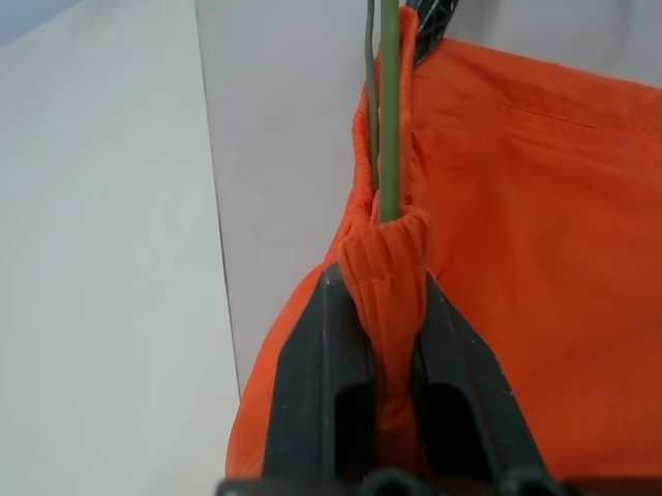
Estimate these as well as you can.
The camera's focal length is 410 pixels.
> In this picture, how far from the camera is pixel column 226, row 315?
roughly 30.7 centimetres
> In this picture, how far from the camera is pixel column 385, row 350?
roughly 6.4 centimetres
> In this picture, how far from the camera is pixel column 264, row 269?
roughly 31.7 centimetres
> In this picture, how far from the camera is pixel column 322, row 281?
roughly 7.3 centimetres
